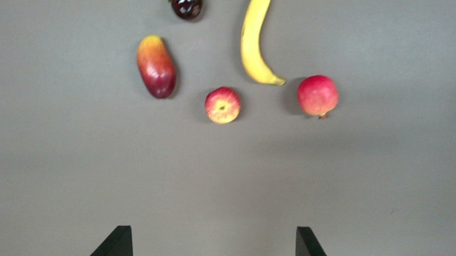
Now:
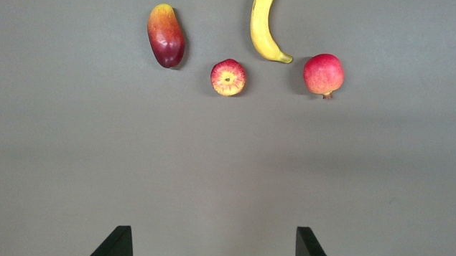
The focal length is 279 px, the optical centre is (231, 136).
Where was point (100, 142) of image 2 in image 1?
[97, 176]
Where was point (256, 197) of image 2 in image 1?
[259, 219]
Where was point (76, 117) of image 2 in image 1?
[71, 153]
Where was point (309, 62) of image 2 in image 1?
[302, 85]
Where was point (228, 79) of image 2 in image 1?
[222, 108]
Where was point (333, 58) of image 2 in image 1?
[326, 80]
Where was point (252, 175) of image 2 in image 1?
[253, 197]
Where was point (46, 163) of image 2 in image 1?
[43, 200]
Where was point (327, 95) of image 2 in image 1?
[322, 115]
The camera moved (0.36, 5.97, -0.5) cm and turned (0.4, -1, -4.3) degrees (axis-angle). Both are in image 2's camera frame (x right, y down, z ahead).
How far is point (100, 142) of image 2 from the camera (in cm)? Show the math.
Same point in image 1: (97, 176)
Lens distortion: small
Without the rotation = (97, 176) rotated by (-0.4, 1, 4.3) degrees = (100, 168)
Shift in y = 168 - 142 = 26 px
Pixels from centre = 168 - 136 = 32 px
Depth = (focal length * move down - pixels from centre * move ahead) / shift = (279 * 5.97 - 32 * (-0.5)) / 26 = (1665.63 - (-16)) / 26 = 1681.63 / 26 = 64.7 cm
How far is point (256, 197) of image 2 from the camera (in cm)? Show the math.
Same point in image 1: (259, 219)
Lens distortion: small
Without the rotation = (259, 219) rotated by (-0.4, 1, 4.3) degrees = (258, 223)
Shift in y = 223 - 197 = 26 px
Pixels from centre = 223 - 136 = 87 px
Depth = (focal length * move down - pixels from centre * move ahead) / shift = (279 * 5.97 - 87 * (-0.5)) / 26 = (1665.63 - (-43.5)) / 26 = 1709.13 / 26 = 65.7 cm
